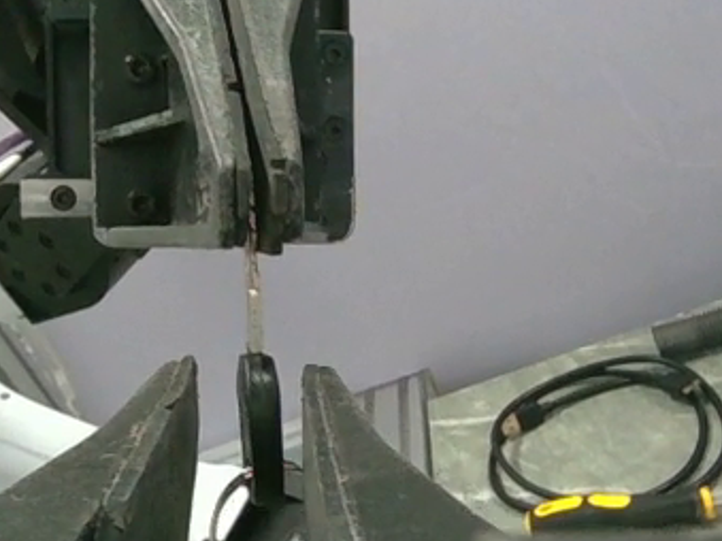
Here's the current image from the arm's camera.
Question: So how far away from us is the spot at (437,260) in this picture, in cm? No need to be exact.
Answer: 71 centimeters

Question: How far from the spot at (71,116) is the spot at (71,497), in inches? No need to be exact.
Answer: 6 inches

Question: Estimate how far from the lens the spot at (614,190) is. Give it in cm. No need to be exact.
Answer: 68 centimeters

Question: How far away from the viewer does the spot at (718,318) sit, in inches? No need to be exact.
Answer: 25 inches

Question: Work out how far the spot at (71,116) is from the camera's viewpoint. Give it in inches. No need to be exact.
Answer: 8 inches

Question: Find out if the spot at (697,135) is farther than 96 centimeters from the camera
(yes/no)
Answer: no

